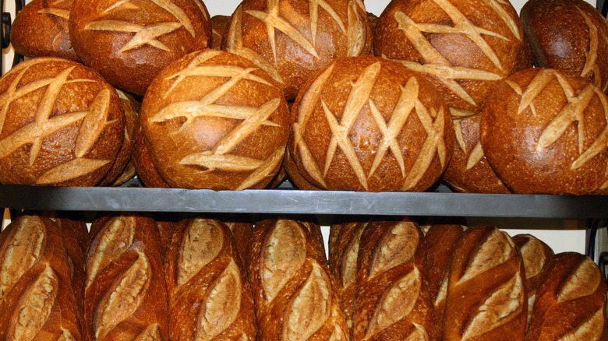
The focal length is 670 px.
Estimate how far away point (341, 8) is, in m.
1.120
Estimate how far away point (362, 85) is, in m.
1.004
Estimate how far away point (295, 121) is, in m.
1.046
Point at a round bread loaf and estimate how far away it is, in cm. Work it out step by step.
Location: (369, 128)
Opposite edges: (294, 127), (453, 131)
Span in pixels = √((453 − 294)² + (131 − 127)²) = 159 px
Physical span ≈ 24.0 cm
Distance from the camera = focal length × physical span / span in pixels = 670 × 24.0 / 159 = 101.1 cm
